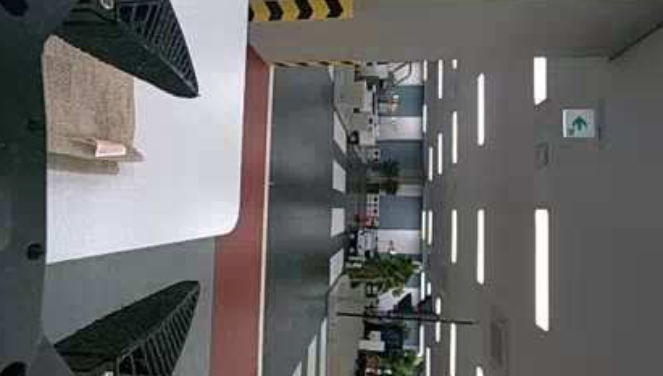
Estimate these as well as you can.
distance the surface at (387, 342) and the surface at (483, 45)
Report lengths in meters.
11.764 meters
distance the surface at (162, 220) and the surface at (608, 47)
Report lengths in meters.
3.114 meters
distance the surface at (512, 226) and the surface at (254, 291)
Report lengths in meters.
3.472 meters
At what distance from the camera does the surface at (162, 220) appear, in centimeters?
35.8 centimeters
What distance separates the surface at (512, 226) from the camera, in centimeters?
457.1 centimeters
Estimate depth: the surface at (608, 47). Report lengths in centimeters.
239.5 centimeters
